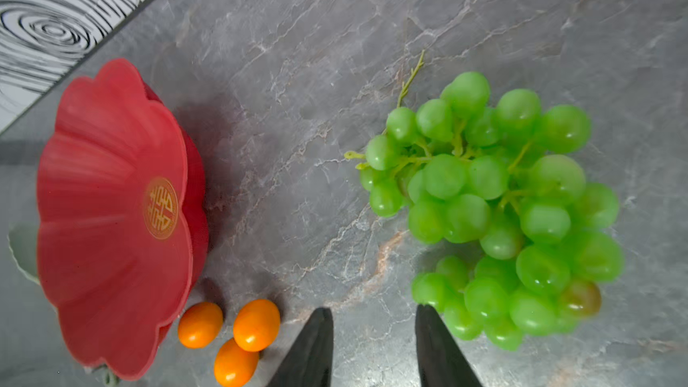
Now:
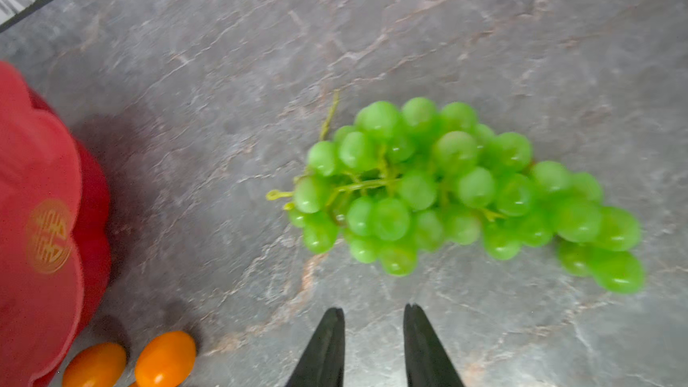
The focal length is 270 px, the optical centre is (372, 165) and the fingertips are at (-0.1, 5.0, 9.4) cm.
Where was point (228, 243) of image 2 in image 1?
[307, 223]
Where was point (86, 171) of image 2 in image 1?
[189, 153]
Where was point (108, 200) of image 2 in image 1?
[204, 179]
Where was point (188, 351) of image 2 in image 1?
[274, 318]
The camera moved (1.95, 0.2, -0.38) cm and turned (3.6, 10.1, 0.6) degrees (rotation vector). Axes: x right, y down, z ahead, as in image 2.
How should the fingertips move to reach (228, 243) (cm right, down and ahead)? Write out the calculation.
In image 1: (307, 223)
Lens distortion: small
Corrected for the turn = (307, 223) rotated by (-3.6, -10.1, -0.6) degrees = (253, 246)
Parallax in x = 253 - 228 = 25 px
Pixels from centre = 253 - 372 = -119 px
Depth = (focal length * move right - pixels from centre * move ahead) / parallax = (270 * 1.95 - (-119) * (-0.38)) / 25 = (526.5 - 45.22) / 25 = 481.28 / 25 = 19.3 cm
Right of the camera ≈ -10.3 cm
Down from the camera ≈ 5.2 cm
Offset = (right, down, depth) - fingertips = (-10.3, 5.2, 19.3) - (-0.1, 5.0, 9.4) = (-10.2, 0.2, 9.9) cm
Between the fingers? no
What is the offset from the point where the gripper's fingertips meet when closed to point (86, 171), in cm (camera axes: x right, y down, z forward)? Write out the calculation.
In image 1: (189, 153)
Lens distortion: small
Corrected for the turn = (189, 153) rotated by (-3.6, -10.1, -0.6) degrees = (109, 172)
Parallax in x = 109 - 86 = 23 px
Pixels from centre = 109 - 372 = -263 px
Depth = (focal length * move right - pixels from centre * move ahead) / parallax = (270 * 1.95 - (-263) * (-0.38)) / 23 = (526.5 - 99.94) / 23 = 426.56 / 23 = 18.5 cm
Right of the camera = (x - centre x) * depth / focal length = (86 - 372) * 18.5 / 270 = -19.6 cm
Down from the camera = (y - centre y) * depth / focal length = (171 - 165) * 18.5 / 270 = 0.4 cm
Offset = (right, down, depth) - fingertips = (-19.6, 0.4, 18.5) - (-0.1, 5.0, 9.4) = (-19.5, -4.6, 9.1) cm
Between the fingers? no
